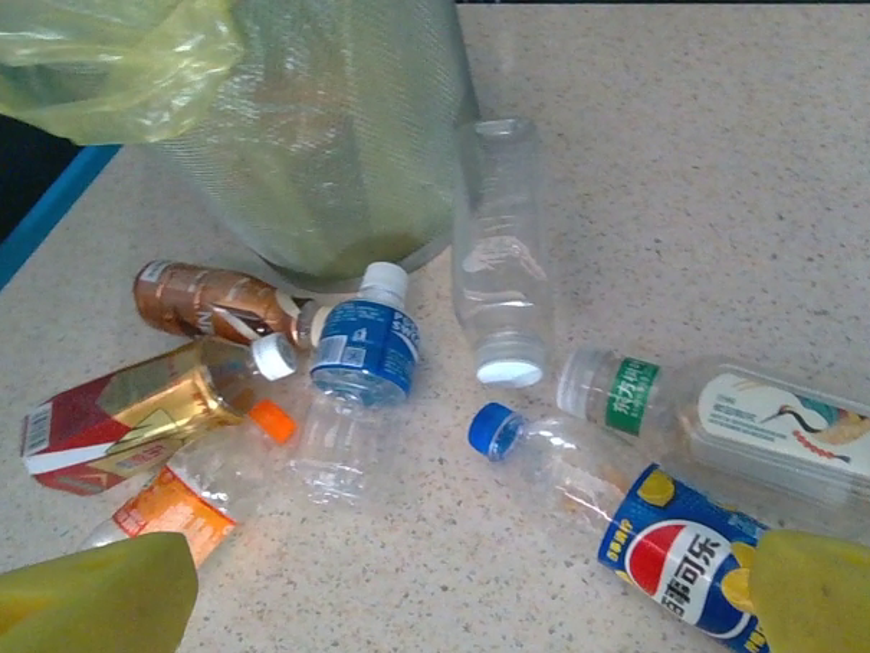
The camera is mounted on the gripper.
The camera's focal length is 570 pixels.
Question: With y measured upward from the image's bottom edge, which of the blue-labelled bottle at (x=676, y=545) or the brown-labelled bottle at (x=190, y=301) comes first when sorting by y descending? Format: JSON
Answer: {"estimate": "the brown-labelled bottle"}

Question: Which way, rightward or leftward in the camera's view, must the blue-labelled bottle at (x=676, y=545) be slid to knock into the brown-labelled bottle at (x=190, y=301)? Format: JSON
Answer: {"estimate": "leftward"}

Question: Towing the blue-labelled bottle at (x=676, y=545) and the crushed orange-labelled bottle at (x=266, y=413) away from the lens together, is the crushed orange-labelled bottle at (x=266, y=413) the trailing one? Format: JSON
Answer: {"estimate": "no"}

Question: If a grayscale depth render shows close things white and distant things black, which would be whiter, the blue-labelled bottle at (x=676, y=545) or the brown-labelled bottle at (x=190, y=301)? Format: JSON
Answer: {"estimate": "the blue-labelled bottle"}

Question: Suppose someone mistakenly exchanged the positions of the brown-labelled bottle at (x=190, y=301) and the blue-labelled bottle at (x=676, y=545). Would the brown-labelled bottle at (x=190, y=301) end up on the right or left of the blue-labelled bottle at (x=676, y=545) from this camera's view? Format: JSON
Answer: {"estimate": "right"}

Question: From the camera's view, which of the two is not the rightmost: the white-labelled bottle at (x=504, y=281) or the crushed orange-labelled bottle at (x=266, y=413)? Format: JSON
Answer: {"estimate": "the crushed orange-labelled bottle"}

